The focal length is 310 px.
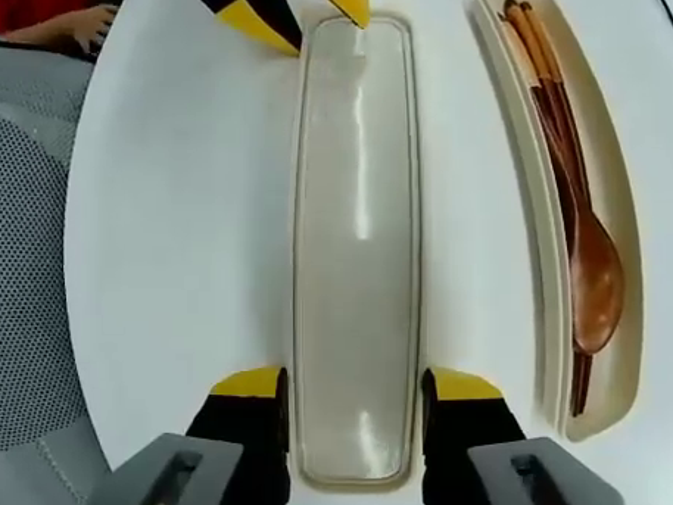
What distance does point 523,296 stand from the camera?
11.7 cm

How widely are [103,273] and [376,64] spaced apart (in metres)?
0.19

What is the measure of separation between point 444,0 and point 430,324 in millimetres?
176

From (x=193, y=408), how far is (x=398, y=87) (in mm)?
187

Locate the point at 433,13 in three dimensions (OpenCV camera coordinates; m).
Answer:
(0.052, -0.131, 0.127)

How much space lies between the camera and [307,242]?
0.13 m

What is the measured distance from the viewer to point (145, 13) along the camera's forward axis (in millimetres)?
155

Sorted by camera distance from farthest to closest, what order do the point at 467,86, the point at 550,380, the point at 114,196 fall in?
the point at 114,196 → the point at 467,86 → the point at 550,380

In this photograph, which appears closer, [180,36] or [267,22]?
[267,22]

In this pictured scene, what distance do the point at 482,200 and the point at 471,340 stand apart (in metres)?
0.06

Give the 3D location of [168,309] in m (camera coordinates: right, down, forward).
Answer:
(-0.083, 0.029, 0.136)

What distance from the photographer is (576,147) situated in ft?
0.35

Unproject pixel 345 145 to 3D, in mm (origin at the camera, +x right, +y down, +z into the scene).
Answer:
(4, -47, 129)

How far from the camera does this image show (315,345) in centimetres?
12.6

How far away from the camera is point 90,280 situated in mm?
144

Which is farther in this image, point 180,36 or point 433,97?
point 180,36

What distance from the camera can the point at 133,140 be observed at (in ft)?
0.47

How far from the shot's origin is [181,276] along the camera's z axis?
0.444 ft

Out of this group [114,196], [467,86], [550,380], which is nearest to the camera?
[550,380]

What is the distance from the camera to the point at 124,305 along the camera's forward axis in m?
0.14

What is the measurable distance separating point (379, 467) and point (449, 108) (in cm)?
17.0

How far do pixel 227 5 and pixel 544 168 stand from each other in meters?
0.15
